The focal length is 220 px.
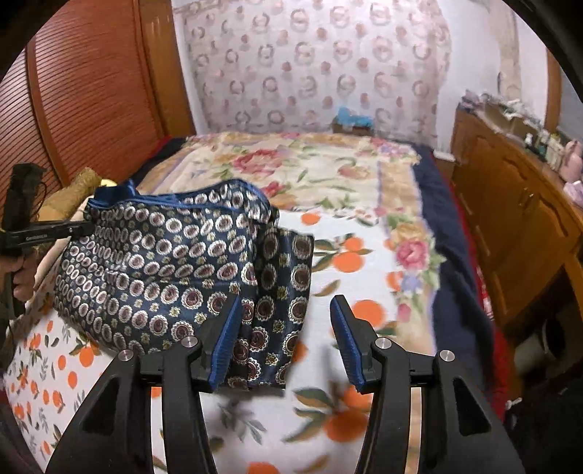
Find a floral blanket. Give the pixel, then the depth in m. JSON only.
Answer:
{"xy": [310, 171], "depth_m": 0.886}

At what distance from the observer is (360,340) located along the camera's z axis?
0.076 m

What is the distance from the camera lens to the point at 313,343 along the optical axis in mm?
146

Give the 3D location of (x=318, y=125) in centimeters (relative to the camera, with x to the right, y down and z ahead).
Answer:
(28.3, -99.9, 173.5)

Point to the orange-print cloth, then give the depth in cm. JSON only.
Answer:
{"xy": [346, 263], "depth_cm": 19.2}

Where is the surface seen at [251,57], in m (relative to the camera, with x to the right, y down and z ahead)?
(-0.286, -1.564, 1.402)

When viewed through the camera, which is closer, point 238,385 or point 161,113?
point 238,385

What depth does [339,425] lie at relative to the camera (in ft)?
0.333

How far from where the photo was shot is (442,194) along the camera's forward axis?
0.694 metres

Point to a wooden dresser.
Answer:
[517,219]

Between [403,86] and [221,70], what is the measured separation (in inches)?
61.49

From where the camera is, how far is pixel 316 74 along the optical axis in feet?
4.679

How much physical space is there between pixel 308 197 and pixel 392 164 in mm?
475

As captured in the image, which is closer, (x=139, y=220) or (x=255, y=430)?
(x=255, y=430)

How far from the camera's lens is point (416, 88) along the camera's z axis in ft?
3.958

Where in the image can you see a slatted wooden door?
(87, 95)

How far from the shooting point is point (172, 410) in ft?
0.139

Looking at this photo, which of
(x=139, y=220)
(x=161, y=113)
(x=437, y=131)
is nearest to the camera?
(x=139, y=220)

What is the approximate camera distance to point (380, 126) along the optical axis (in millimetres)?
1547

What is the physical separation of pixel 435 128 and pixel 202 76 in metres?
2.141

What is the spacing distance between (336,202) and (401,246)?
254mm
